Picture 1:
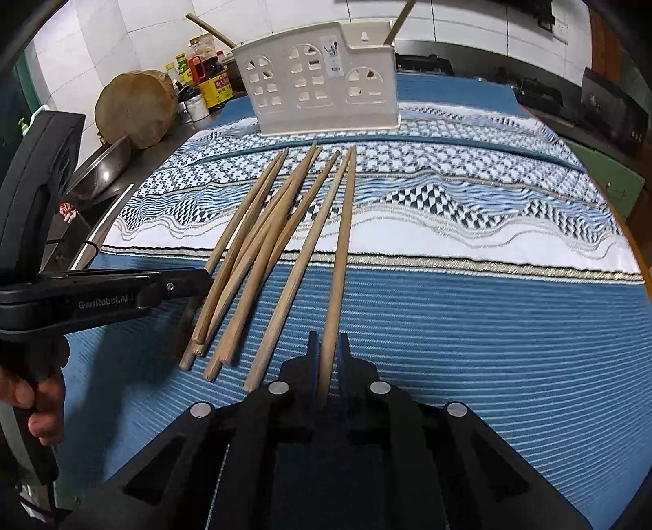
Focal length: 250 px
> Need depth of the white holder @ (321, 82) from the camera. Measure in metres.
0.221
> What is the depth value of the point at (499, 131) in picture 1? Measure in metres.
0.231
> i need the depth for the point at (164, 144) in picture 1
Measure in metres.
0.549
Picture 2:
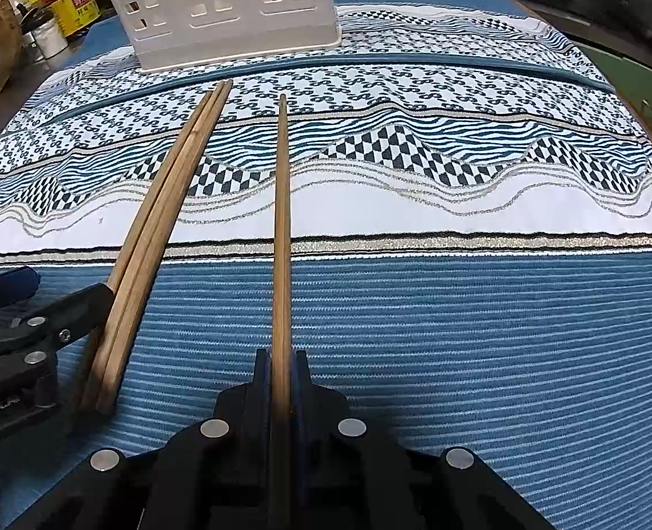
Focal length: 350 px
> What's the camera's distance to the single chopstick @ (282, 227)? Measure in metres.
0.156
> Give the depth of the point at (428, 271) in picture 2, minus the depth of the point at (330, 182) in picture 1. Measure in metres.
-0.067
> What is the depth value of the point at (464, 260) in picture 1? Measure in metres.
0.145
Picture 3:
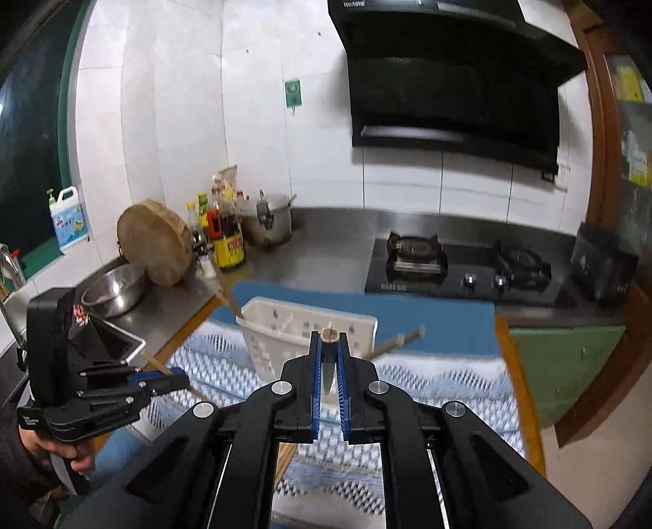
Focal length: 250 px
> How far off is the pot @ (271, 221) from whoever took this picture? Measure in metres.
0.859
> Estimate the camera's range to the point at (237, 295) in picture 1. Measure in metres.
0.162
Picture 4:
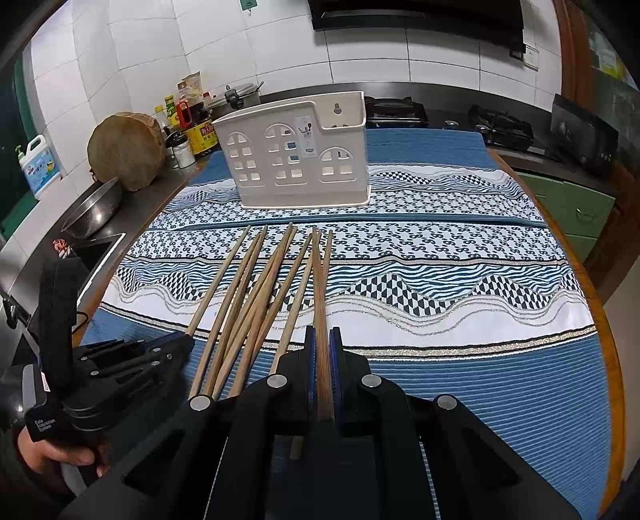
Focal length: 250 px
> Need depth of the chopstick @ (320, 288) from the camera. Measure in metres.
0.234
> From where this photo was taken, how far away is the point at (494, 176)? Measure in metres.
0.326
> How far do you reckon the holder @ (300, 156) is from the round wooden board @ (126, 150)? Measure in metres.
0.703
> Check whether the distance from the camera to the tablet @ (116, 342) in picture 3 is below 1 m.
Yes.
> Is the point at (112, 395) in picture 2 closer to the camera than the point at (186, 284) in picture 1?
Yes.
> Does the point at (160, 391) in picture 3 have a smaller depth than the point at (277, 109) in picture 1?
Yes.
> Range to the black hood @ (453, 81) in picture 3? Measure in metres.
0.614
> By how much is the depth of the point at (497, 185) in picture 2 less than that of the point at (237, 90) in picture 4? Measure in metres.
0.527
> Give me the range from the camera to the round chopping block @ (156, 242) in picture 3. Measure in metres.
0.689
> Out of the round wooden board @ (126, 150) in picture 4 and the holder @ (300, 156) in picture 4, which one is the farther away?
round wooden board
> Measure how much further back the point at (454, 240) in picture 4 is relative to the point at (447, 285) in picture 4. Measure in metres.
0.037
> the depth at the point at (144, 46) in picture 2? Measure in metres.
0.246
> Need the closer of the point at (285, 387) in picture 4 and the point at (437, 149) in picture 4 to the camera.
point at (285, 387) in picture 4
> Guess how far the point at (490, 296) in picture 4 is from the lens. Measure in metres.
0.194
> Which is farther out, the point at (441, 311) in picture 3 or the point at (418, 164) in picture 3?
point at (418, 164) in picture 3
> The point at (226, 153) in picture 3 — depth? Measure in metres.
1.059
